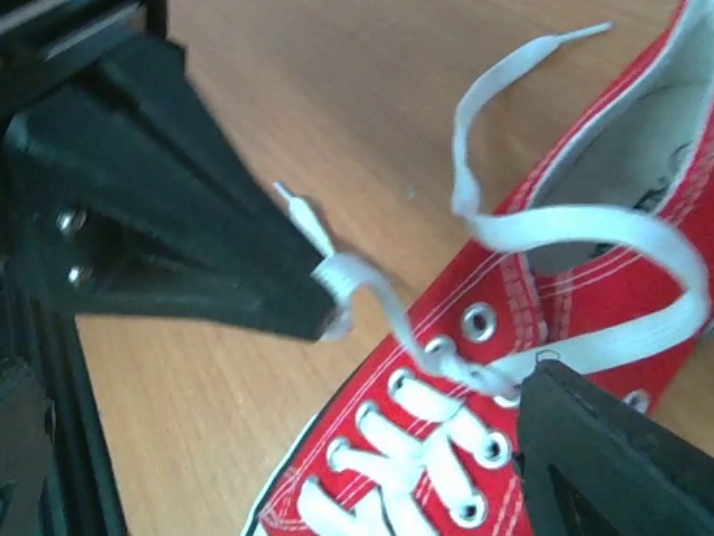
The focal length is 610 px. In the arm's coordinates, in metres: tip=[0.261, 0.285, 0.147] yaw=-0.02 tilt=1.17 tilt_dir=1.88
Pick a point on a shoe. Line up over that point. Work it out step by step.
Shoe: at (632, 302)
Going straight down, the gripper lands at: (491, 472)
Error right in the image ≈ 0.043 m
Error up in the image ≈ 0.032 m
Image right, in the arm's axes = (cos(yaw), sin(yaw)) = (cos(-0.02), sin(-0.02)) = (1.000, -0.020)
Image up, in the arm's axes = (-sin(yaw), cos(yaw)) = (0.020, 1.000)
Move = error right × image right + error up × image up = 0.043 × (1.000, -0.020) + 0.032 × (0.020, 1.000) = (0.044, 0.031) m
Target = tip + move = (0.261, 0.285) + (0.044, 0.031) = (0.305, 0.316) m
Distance to move = √(0.044² + 0.031²) = 0.054 m
Lined up to begin with (within 0.02 m)? 0.054 ≥ 0.02, so no
